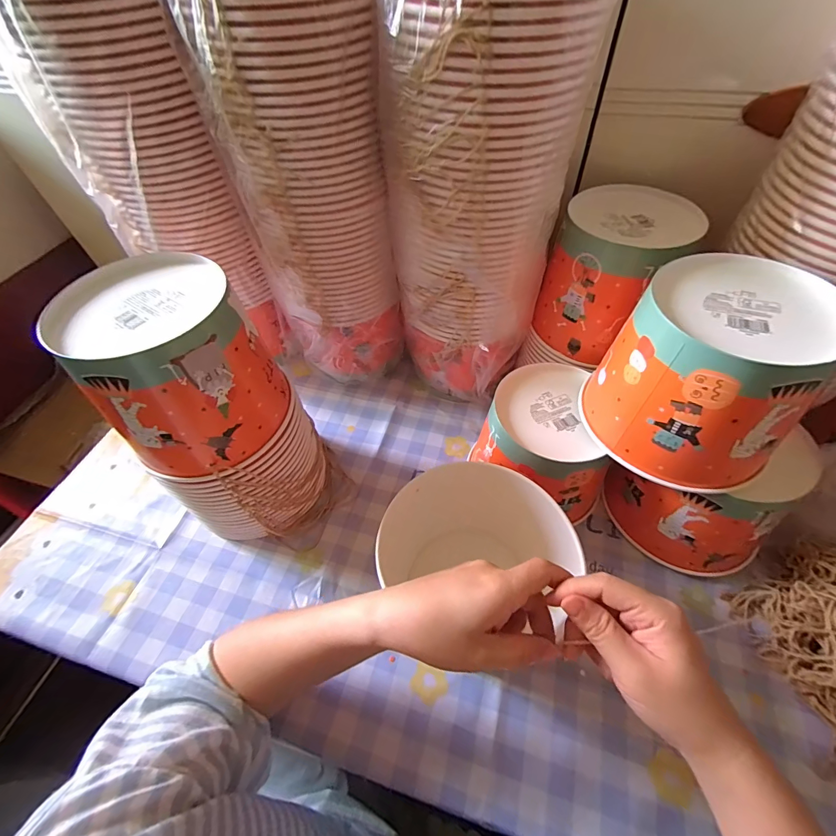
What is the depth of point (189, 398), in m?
0.321
